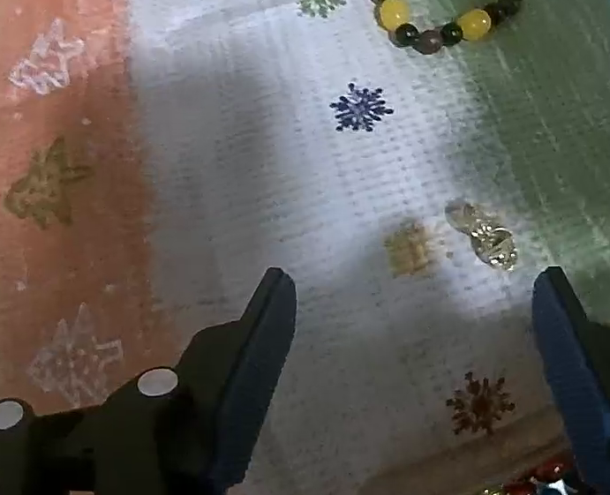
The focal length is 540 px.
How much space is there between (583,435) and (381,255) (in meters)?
0.116

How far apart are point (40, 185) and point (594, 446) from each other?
211 mm

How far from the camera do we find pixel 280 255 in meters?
0.191

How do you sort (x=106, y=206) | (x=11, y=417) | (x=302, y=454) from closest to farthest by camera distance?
(x=11, y=417) → (x=302, y=454) → (x=106, y=206)

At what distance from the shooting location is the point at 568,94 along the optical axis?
198 millimetres

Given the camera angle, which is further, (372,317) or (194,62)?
(194,62)

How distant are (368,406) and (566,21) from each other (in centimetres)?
18.3

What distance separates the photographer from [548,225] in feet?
0.609

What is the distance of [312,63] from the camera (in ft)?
0.693

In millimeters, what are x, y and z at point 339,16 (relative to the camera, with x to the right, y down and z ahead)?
(13, -98, 216)

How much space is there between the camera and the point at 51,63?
0.222 metres

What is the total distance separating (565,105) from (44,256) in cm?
21.9

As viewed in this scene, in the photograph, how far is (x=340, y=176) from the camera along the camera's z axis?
0.197m

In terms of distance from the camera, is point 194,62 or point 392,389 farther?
point 194,62

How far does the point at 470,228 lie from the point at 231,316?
0.294 ft

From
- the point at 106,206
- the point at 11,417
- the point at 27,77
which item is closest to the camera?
the point at 11,417

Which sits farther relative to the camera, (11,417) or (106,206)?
(106,206)

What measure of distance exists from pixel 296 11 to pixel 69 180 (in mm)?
120

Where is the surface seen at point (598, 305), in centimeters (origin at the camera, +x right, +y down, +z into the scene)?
(10.4, 2.5, 17.6)

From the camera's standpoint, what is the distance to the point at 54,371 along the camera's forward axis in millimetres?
184

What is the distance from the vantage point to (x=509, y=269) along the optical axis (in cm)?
18.3

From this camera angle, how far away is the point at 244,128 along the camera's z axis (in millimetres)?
206

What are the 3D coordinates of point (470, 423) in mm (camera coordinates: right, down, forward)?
(53, 61, 172)
